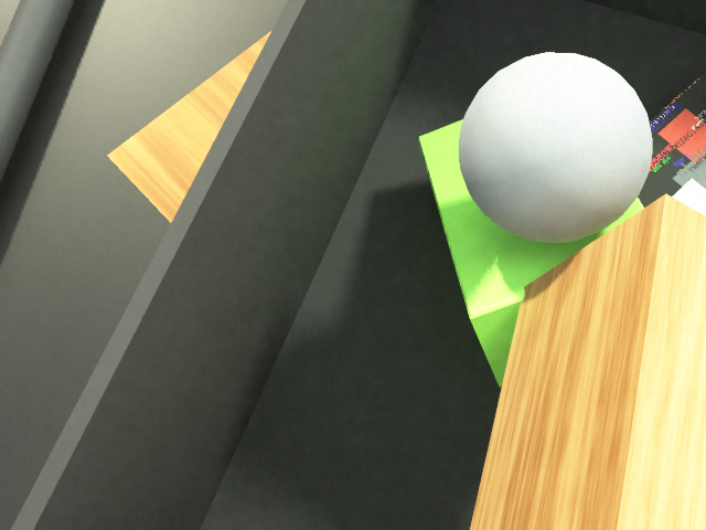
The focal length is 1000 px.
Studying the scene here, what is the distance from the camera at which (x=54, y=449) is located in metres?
0.269

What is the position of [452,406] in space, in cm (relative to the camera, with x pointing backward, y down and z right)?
(-44.0, 6.3, 4.4)

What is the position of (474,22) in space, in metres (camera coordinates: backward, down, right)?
(-0.523, -0.127, 0.064)

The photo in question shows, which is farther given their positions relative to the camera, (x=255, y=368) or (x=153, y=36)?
(x=153, y=36)

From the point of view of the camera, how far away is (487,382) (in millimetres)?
444

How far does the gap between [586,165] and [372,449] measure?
0.173 m

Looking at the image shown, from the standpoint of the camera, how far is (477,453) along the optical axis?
1.415ft

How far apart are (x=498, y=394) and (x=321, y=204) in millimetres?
115

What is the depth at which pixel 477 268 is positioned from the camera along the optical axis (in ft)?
1.221

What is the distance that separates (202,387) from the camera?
360 millimetres

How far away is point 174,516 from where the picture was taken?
38.1 cm

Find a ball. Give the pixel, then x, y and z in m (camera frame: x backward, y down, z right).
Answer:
(555, 147), at (-0.319, -0.038, 0.065)

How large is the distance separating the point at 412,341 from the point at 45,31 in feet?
0.815

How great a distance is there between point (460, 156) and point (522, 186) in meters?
0.032

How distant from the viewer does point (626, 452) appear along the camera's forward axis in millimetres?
251

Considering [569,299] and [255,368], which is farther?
[255,368]

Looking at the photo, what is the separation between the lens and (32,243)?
19.15 inches

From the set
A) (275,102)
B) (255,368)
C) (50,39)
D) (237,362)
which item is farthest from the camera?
(50,39)
